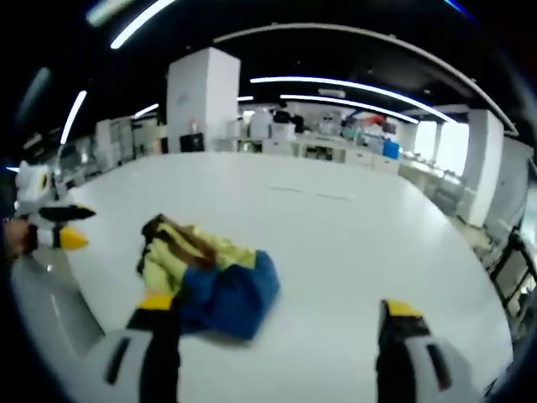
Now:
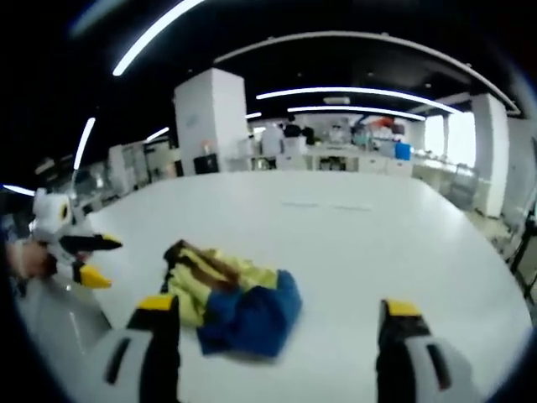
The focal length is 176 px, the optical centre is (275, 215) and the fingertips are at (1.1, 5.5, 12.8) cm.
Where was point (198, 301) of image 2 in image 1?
[173, 278]
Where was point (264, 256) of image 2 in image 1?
[244, 237]
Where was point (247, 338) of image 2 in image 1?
[222, 319]
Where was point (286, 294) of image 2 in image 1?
[263, 274]
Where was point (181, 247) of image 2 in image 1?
[160, 221]
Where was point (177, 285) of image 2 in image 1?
[153, 261]
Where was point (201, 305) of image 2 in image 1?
[177, 281]
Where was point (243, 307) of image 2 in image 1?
[219, 285]
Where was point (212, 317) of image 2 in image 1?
[188, 295]
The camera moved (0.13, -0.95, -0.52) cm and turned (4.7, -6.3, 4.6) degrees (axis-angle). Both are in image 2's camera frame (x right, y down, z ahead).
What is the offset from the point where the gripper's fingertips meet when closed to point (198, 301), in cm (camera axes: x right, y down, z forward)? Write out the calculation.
Same point in image 1: (173, 278)
Lens distortion: too large to triangulate
Depth by eye ≈ 19.8 cm
Right of the camera ≈ -10.3 cm
Down from the camera ≈ 11.4 cm
Offset = (right, down, depth) − fingertips = (-10.3, 11.4, 19.8) − (1.1, 5.5, 12.8) = (-11.4, 5.9, 7.0) cm
If I closed now, would that point be between the fingertips? no
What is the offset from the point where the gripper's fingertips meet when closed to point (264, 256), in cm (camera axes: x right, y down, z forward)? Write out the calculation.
Same point in image 1: (244, 237)
Lens distortion: small
With the camera's turn undone = (244, 237) rotated by (-4.7, 6.3, -4.6) degrees = (266, 253)
Shift in y = 253 − 256 = -3 px, too small to triangulate
Depth by eye ≈ 34.0 cm
Right of the camera = (x − centre x) × depth / focal length = (264 − 275) × 34.0 / 176 = -2.1 cm
Down from the camera = (y − centre y) × depth / focal length = (256 − 215) × 34.0 / 176 = 7.9 cm
Offset = (right, down, depth) − fingertips = (-2.1, 7.9, 34.0) − (1.1, 5.5, 12.8) = (-3.2, 2.4, 21.2) cm
If I closed now, would that point be between the fingertips? no
